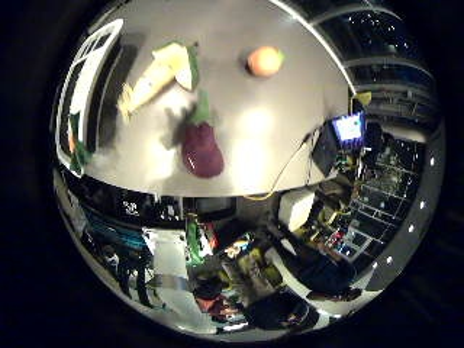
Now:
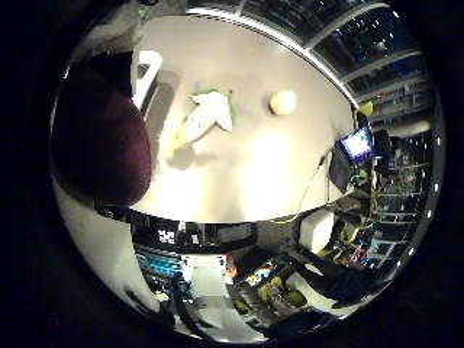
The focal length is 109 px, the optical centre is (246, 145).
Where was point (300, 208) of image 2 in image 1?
[276, 186]
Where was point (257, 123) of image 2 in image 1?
[229, 84]
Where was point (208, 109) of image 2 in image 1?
[164, 64]
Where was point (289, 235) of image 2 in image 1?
[268, 209]
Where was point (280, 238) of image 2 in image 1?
[259, 212]
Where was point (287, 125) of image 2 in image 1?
[269, 89]
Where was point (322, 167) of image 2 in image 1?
[306, 145]
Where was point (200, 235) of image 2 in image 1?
[176, 206]
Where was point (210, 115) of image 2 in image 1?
[167, 70]
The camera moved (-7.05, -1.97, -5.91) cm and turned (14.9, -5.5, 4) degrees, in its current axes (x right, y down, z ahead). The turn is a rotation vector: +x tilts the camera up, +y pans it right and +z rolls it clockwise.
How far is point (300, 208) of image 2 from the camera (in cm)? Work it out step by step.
Match in image 1: (276, 186)
Lens distortion: too large to triangulate
Depth ≈ 42.0 cm
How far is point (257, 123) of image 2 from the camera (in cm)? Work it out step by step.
Match in image 1: (229, 84)
Lens distortion: too large to triangulate
Depth ≈ 38.3 cm
